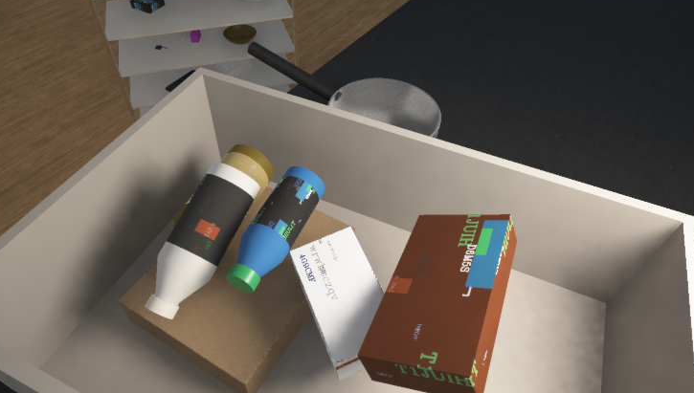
Prompt: The spot at pixel (519, 54) or the spot at pixel (292, 270): which one is nearer the camera?
Response: The spot at pixel (292, 270), I think.

Prompt: How far is the box @ (339, 294) from the spot at pixel (519, 54)? Measure in cm. A rough figure will do.
Response: I get 77 centimetres.

Prompt: I need to know which is nearer the camera, the box @ (339, 294) or the spot at pixel (372, 247).
Response: The nearer one is the box @ (339, 294).

Prompt: Depth of the bottle @ (201, 236) from the viewer? Measure in cm. A rough figure will do.
Response: Maybe 45 centimetres.

Prompt: Estimate how far from the lens the spot at pixel (193, 250) is. Measure in cm. A rough figure will do.
Response: Roughly 45 centimetres.

Prompt: Estimate how far from the lens the spot at pixel (167, 127) is. Measure in cm. A rough figure will do.
Response: I'd estimate 57 centimetres.

